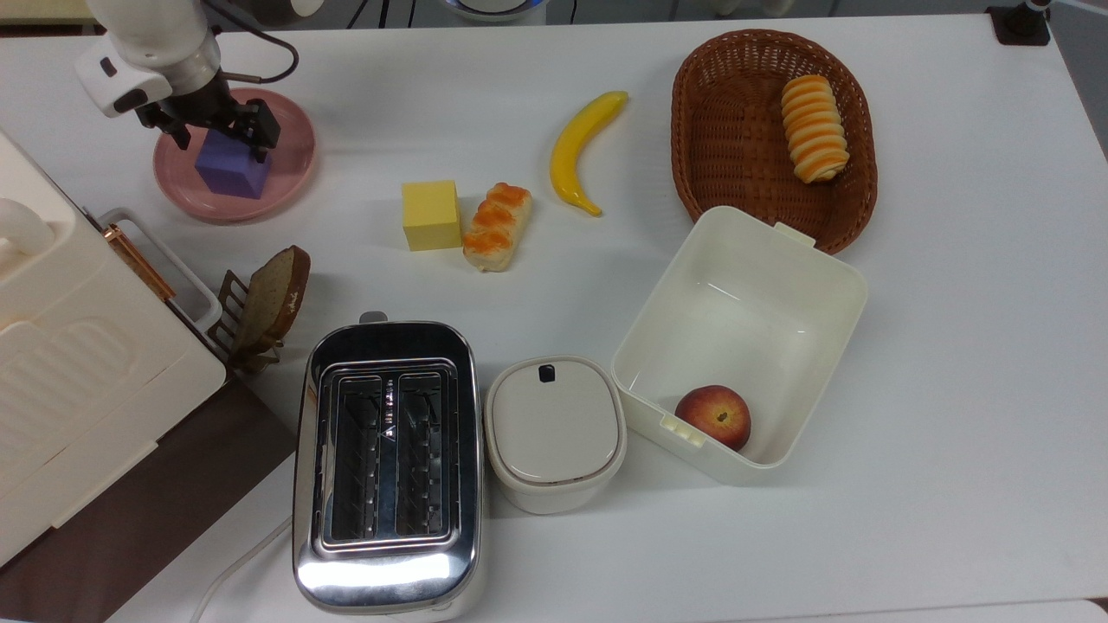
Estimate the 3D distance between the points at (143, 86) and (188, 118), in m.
0.077
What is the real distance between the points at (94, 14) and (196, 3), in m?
0.091
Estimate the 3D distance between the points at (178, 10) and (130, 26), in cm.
4.2
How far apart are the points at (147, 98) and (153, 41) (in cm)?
7.3
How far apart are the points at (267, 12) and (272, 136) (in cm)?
21.8
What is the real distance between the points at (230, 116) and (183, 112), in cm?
5.3
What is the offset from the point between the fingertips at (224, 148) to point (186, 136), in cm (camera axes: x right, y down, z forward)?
-4.2, -1.3, -0.9
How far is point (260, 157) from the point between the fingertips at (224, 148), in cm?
5.1
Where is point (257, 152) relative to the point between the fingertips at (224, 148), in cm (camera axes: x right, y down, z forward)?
4.9, 1.0, -2.5
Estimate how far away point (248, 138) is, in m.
0.879
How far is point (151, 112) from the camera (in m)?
0.864
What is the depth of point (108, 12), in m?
0.647
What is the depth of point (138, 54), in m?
0.702
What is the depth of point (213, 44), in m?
0.756
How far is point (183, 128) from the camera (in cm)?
91.3
